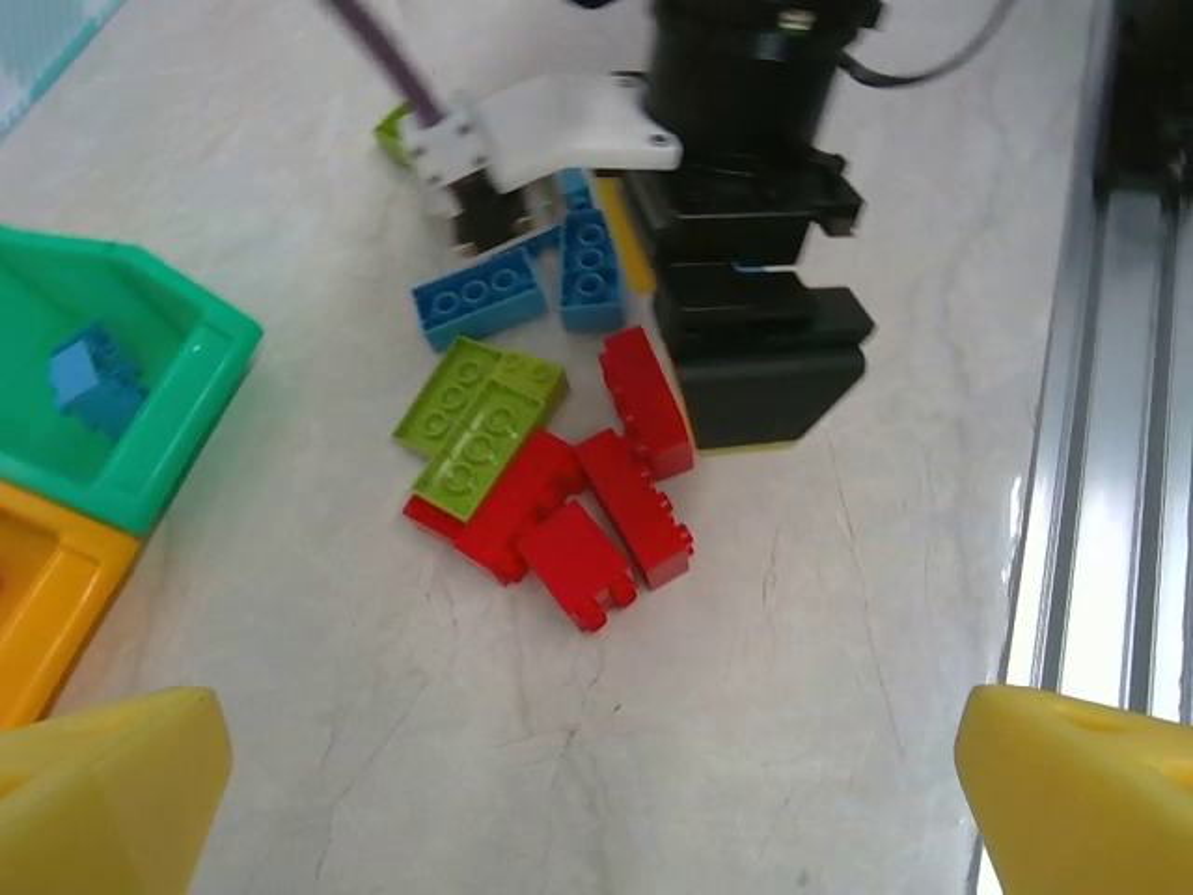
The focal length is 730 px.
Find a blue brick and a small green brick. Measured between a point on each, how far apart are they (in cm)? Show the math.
Blue brick: at (481, 299), depth ≈ 37.0 cm
Small green brick: at (487, 437), depth ≈ 32.5 cm
Offset in the image plane ≈ 7.1 cm
Depth offset = 37.0 - 32.5 = 4.5 cm
Total distance = √(offset in the image plane² + depth offset²) = √(7.1² + 4.5²) = 8.4 cm
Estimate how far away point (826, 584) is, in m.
0.30
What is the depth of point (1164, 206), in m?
0.36
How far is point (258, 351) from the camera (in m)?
0.41
